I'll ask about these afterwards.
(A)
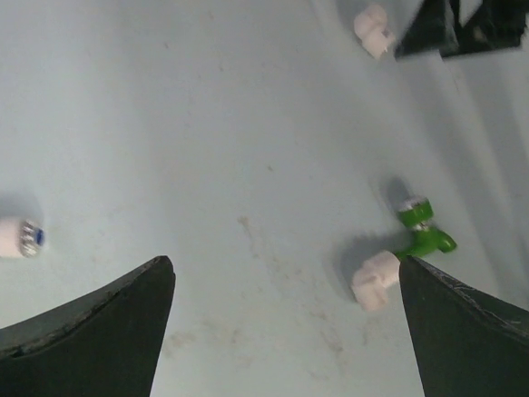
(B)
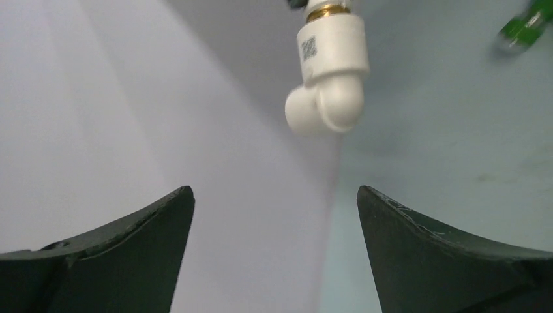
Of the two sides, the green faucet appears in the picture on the right.
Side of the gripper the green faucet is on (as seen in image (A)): right
